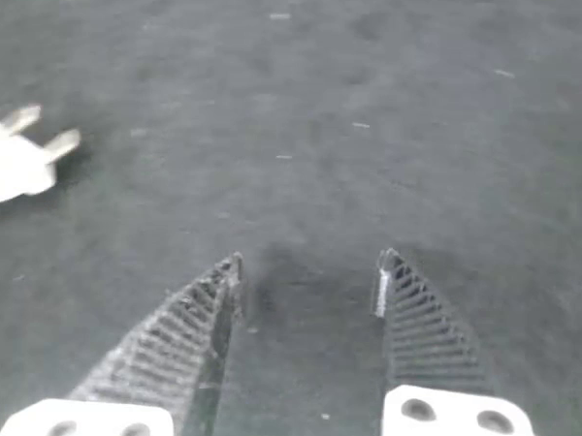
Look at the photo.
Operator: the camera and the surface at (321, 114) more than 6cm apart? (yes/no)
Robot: Yes.
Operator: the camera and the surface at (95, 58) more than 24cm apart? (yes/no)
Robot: No.
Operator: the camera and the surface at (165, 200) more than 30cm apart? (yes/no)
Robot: No.
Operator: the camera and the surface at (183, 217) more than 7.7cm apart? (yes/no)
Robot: Yes.
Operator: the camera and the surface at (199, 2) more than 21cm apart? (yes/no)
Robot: No.
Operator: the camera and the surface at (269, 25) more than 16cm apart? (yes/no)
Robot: No.
